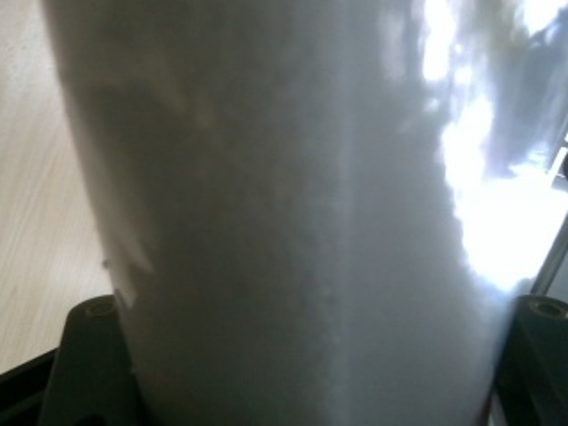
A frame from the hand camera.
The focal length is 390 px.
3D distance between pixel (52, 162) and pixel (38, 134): 1.3 centimeters
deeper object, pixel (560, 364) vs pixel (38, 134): pixel (38, 134)
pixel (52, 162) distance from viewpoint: 15.4 centimeters
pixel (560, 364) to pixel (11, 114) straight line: 17.0 centimeters
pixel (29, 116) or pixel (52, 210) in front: pixel (29, 116)
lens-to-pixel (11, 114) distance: 13.4 centimeters
